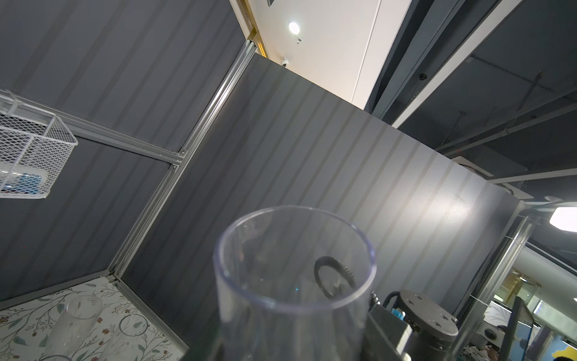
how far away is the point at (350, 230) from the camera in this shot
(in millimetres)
78

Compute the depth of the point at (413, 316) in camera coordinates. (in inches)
8

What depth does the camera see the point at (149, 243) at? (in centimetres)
77

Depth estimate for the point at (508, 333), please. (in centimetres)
42

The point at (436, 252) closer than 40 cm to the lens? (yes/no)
no

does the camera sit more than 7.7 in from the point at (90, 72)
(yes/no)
yes

